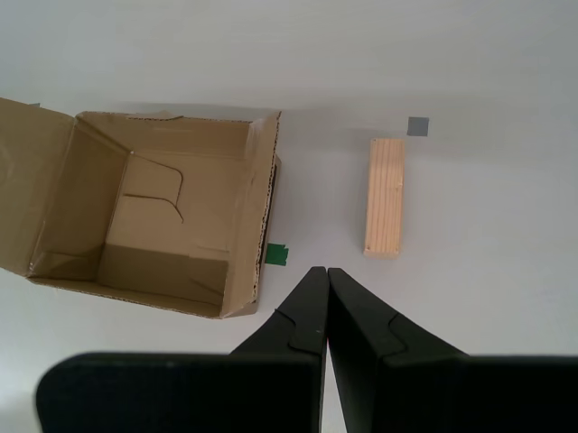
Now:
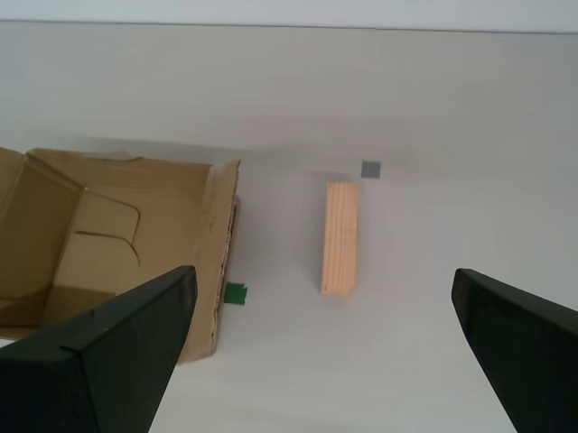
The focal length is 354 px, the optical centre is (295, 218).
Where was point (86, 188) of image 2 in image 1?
[132, 152]
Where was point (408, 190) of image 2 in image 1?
[458, 148]
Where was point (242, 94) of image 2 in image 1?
[281, 52]
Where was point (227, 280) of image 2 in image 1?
[268, 239]
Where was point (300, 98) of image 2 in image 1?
[342, 54]
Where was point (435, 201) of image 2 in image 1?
[488, 159]
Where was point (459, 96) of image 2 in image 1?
[520, 43]
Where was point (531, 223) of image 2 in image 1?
out of view
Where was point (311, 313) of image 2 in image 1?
[352, 274]
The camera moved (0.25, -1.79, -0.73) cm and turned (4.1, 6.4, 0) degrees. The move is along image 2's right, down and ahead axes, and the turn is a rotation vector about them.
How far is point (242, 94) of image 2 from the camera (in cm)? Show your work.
Match in image 1: (281, 52)
Lens distortion: small
Without the rotation = (281, 52) rotated by (-4.1, -6.4, 0) degrees = (242, 80)
Shift in y = 80 − 94 = -14 px
Pixels from centre = 80 − 218 = -138 px
Depth = (focal length × move down − pixels from centre × move ahead) / shift = (354 × (-1.79) − (-138) × (-0.73)) / (-14) = (-633.66 − 100.74) / (-14) = -734.4 / (-14) = 52.5 cm
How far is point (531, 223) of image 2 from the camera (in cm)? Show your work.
Match in image 1: out of view, so can't triangulate
Estimated depth ≈ 43.8 cm
